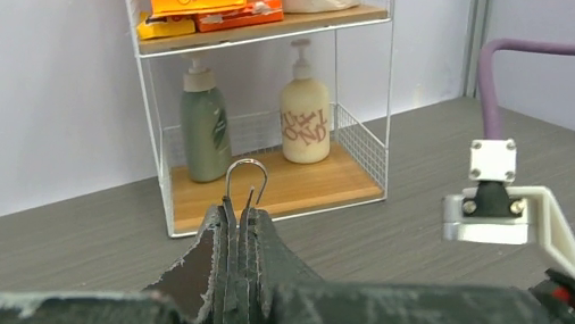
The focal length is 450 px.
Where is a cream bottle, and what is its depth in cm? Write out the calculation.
Position in the image: (303, 97)
Edge pixels: (281, 101), (328, 101)
Apparent size = 328 - 281 = 47 px
Real size ≈ 7.2 cm
Distance from the camera = focal length * real size / apparent size = 450 * 7.2 / 47 = 68.9 cm
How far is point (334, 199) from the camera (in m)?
0.608
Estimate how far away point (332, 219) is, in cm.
58.6
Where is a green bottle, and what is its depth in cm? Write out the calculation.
Position in the image: (206, 133)
Edge pixels: (181, 120), (225, 114)
Apparent size = sqrt((225 - 181)^2 + (120 - 114)^2) = 44 px
Real size ≈ 6.4 cm
Distance from the camera = focal length * real size / apparent size = 450 * 6.4 / 44 = 65.5 cm
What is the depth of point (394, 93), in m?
0.910
